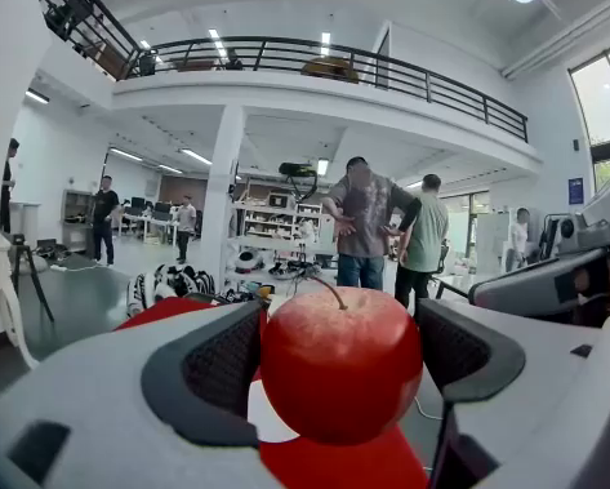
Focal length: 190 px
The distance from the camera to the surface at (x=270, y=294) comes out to 3.0 meters.
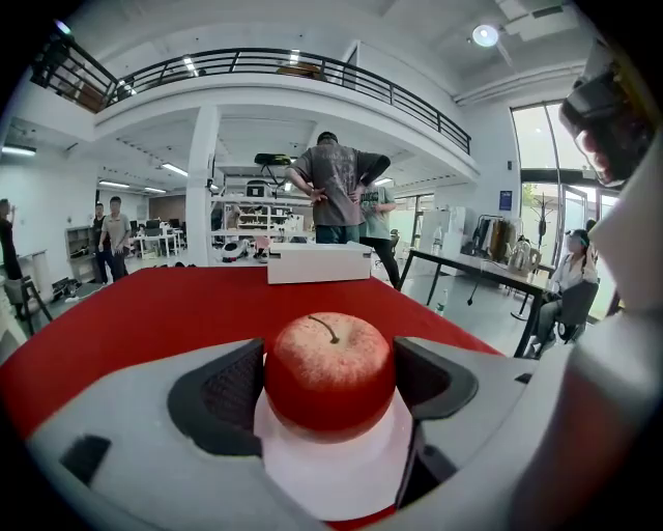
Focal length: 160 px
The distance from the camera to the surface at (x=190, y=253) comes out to 1.6 meters.
